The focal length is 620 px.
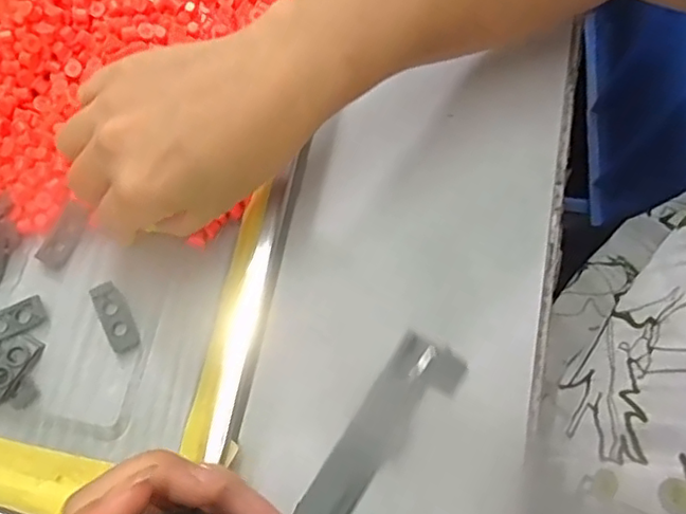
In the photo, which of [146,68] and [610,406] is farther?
[610,406]

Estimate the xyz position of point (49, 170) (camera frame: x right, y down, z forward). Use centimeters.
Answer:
(-15.1, -4.4, 30.9)

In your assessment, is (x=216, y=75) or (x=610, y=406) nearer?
(x=216, y=75)

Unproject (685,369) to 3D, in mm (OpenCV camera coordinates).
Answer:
(133, 45, 254)

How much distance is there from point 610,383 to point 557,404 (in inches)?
1.71

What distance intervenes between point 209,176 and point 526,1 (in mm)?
181

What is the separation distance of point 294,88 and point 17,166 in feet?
0.52

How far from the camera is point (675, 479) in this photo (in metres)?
0.24

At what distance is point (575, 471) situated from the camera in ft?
0.94

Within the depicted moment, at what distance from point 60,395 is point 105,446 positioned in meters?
0.03

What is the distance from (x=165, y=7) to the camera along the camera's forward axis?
13.40 inches

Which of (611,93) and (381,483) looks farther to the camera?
(611,93)

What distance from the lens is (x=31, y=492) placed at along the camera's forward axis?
0.27m

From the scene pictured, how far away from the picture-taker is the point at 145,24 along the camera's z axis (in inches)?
12.85

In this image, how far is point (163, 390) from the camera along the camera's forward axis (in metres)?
0.29

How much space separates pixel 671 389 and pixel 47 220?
297 millimetres

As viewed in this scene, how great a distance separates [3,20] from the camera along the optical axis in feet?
1.06

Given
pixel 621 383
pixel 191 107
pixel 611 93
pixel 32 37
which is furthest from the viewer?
pixel 611 93

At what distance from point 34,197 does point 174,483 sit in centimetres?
20.7

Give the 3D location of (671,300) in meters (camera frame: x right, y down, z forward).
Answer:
(0.138, 0.019, 0.276)

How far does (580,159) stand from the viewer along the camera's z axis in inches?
31.52

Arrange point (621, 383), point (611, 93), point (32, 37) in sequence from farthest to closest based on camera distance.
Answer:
point (611, 93), point (32, 37), point (621, 383)

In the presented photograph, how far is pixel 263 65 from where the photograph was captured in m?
0.25
